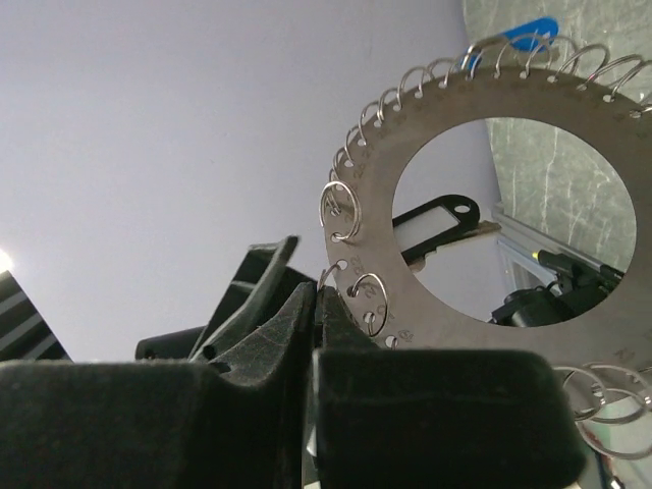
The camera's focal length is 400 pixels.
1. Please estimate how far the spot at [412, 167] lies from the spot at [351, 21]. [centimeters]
25.7 cm.
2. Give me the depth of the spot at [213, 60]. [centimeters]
61.7 cm.
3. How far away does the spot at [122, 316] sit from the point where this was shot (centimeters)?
73.8 cm.
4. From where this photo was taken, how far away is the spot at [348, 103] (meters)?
0.666 m.
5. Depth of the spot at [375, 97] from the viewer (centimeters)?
66.8 cm.
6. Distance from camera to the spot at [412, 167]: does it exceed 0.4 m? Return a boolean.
True
